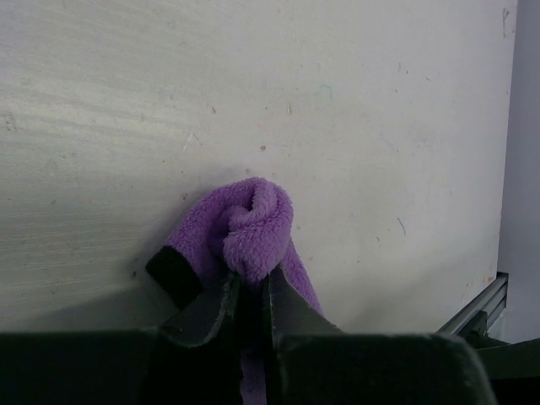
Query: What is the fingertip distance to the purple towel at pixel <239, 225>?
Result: The gap is 3.4 centimetres.
